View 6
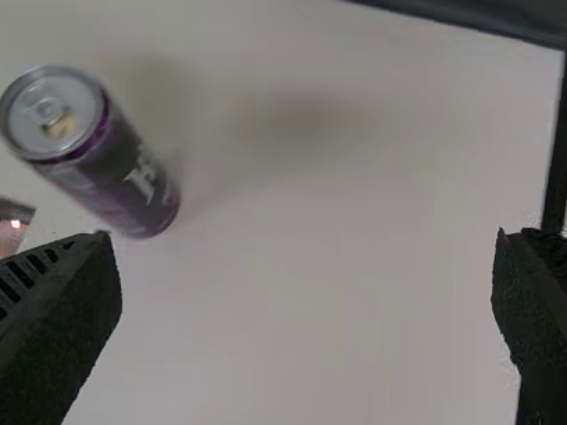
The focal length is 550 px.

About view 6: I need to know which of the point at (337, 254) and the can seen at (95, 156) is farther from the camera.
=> The point at (337, 254)
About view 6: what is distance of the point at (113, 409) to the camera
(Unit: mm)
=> About 393 mm
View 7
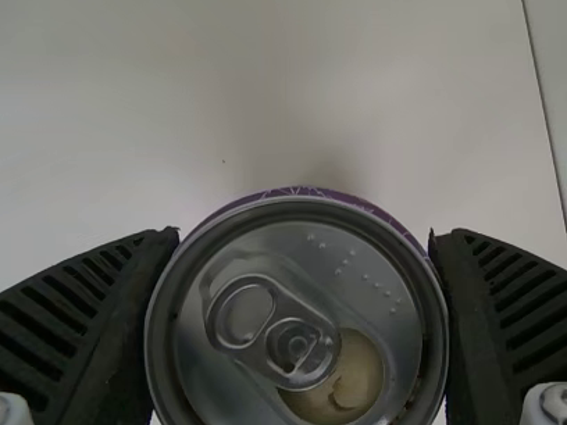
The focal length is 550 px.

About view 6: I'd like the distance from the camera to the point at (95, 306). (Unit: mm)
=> About 108 mm
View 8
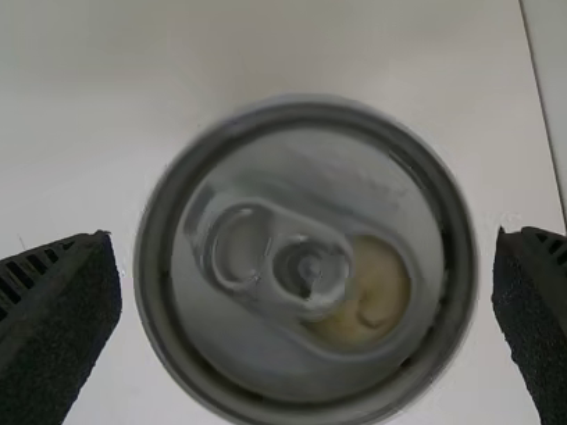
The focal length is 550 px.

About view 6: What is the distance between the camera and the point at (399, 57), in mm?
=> About 464 mm
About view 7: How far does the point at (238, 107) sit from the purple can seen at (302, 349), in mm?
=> About 156 mm
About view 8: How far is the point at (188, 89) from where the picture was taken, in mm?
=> About 225 mm
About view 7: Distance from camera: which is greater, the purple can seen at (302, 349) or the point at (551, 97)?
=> The point at (551, 97)
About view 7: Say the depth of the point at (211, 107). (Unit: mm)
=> About 234 mm
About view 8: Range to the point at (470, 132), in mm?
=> About 221 mm
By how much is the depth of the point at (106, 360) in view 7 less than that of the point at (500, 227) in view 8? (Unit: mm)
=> 135 mm
